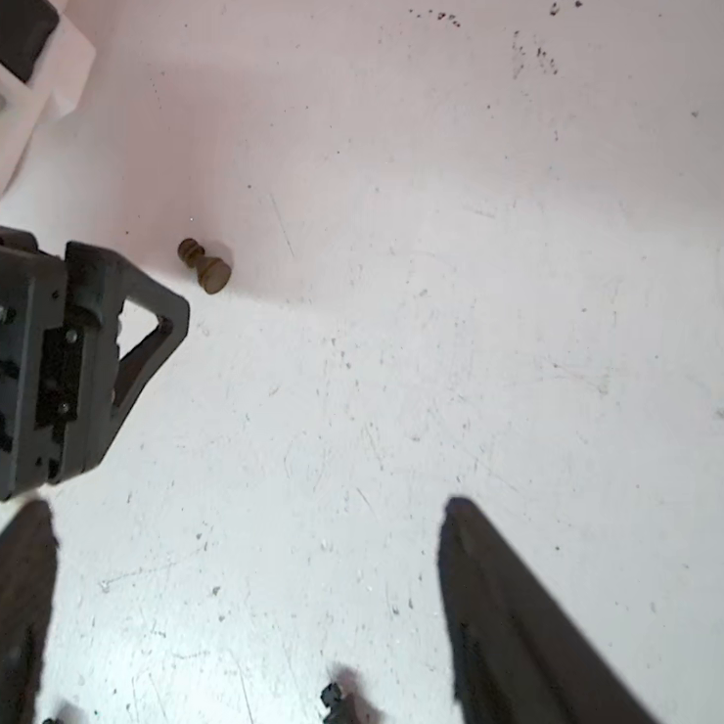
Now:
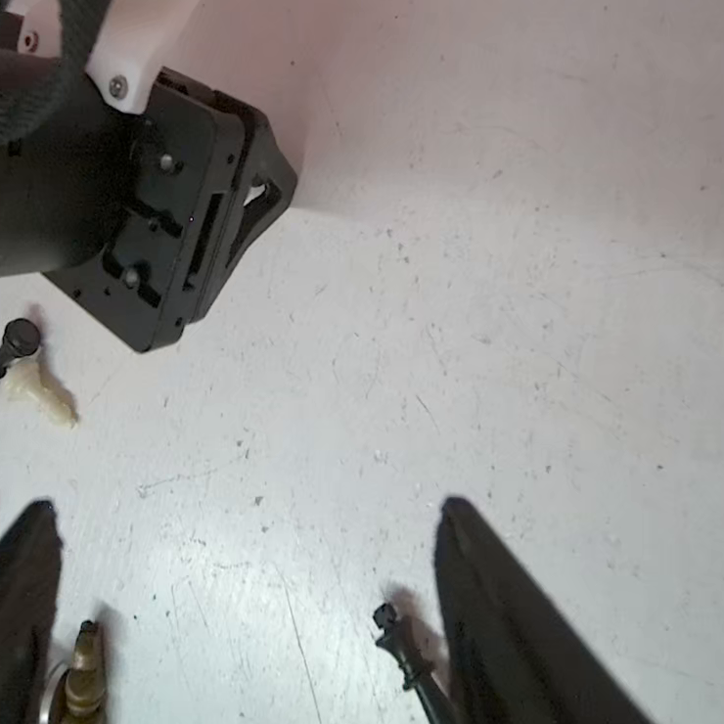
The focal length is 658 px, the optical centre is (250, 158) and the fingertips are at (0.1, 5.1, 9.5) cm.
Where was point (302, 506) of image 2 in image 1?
[256, 594]
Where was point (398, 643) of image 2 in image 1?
[342, 720]
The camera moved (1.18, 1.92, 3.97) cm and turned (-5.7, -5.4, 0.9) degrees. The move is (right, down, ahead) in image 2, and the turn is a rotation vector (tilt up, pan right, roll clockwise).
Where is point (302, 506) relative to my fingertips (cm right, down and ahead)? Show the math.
Same point in image 1: (256, 594)
Lens distortion: small
With the camera's turn undone = (256, 594) rotated by (5.7, 5.4, -0.9) degrees = (322, 507)
Parallax in x = 322 - 302 = 20 px
Pixels from centre = 322 - 250 = 72 px
Depth = (focal length * move right - pixels from centre * move ahead) / parallax = (658 * 1.18 - 72 * 3.97) / 20 = (776.44 - 285.84) / 20 = 490.6 / 20 = 24.5 cm
Right of the camera: about 1.9 cm
Down from the camera: about 12.1 cm
From the fingertips = (right, down, depth) - fingertips = (1.9, 12.1, 24.5) - (0.1, 5.1, 9.5) = (1.8, 7.0, 15.0) cm
Between the fingers? no
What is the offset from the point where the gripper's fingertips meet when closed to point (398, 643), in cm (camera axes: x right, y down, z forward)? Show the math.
Same point in image 1: (342, 720)
Lens distortion: small, but non-square pixels can throw off triangulation
Depth by eye: about 21.6 cm
Right of the camera: about 4.9 cm
Down from the camera: about 14.9 cm
From the fingertips = (right, down, depth) - fingertips = (4.9, 14.9, 21.6) - (0.1, 5.1, 9.5) = (4.8, 9.8, 12.1) cm
Between the fingers? no
